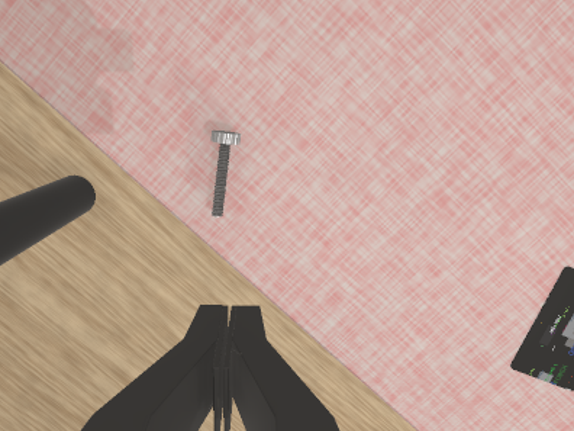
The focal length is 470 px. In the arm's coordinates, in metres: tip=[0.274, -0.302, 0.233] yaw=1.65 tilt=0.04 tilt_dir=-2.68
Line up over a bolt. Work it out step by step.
Bolt: pixel (222, 167)
Spot straight below the gripper: (250, 211)
Gap right in the picture ≈ -0.017 m
Gap up in the picture ≈ 0.032 m
Picture right, in the arm's axes = (cos(yaw), sin(yaw)) = (cos(1.65), sin(1.65)) = (-0.079, 0.997)
Picture up, in the arm's axes = (-sin(yaw), cos(yaw)) = (-0.997, -0.079)
Move = gap right · picture right + gap up · picture up = -0.017 · (-0.079, 0.997) + 0.032 · (-0.997, -0.079) = (-0.031, -0.019) m
New position = tip + move = (0.274, -0.302) + (-0.031, -0.019) = (0.243, -0.321) m
Distance to move = √((-0.031)² + (-0.019)²) = 0.036 m
Lined up before moving (within 0.02 m)? 0.036 ≥ 0.02, so no
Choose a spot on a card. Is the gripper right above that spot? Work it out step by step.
Card: pixel (570, 328)
Spot straight below the gripper: (250, 211)
Gap right in the picture ≈ 0.233 m
Gap up in the picture ≈ -0.084 m
Picture right, in the arm's axes = (cos(yaw), sin(yaw)) = (cos(1.65), sin(1.65)) = (-0.079, 0.997)
Picture up, in the arm's axes = (-sin(yaw), cos(yaw)) = (-0.997, -0.079)
Move = gap right · picture right + gap up · picture up = 0.233 · (-0.079, 0.997) + (-0.084) · (-0.997, -0.079) = (0.065, 0.239) m
New position = tip + move = (0.274, -0.302) + (0.065, 0.239) = (0.339, -0.063) m
Distance to move = √(0.065² + 0.239²) = 0.248 m
Lined up (within 0.02 m)? 0.248 ≥ 0.02, so no
